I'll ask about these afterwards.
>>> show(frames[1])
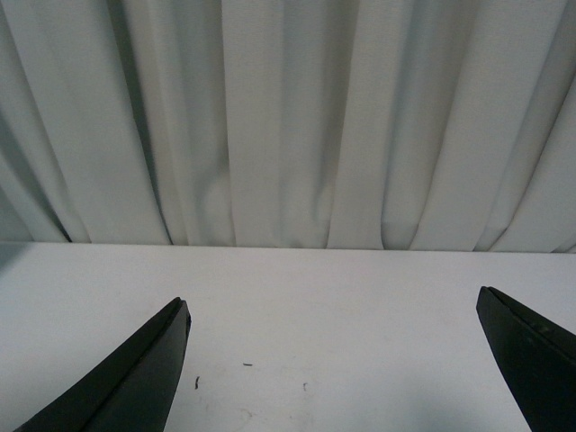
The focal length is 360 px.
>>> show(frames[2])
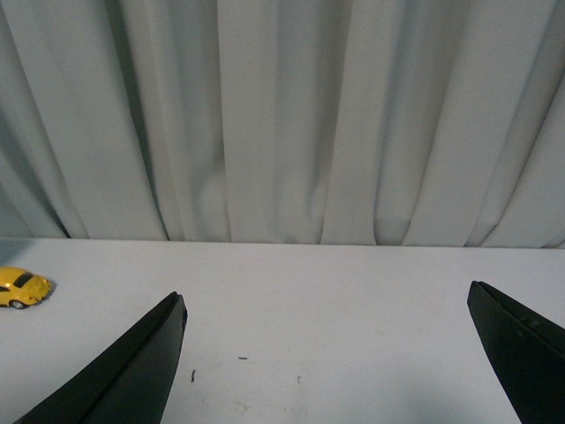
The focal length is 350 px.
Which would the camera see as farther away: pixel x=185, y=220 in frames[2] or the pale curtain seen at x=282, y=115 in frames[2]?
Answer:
Pixel x=185, y=220 in frames[2]
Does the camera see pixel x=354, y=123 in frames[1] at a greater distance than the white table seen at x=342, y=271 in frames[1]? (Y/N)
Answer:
N
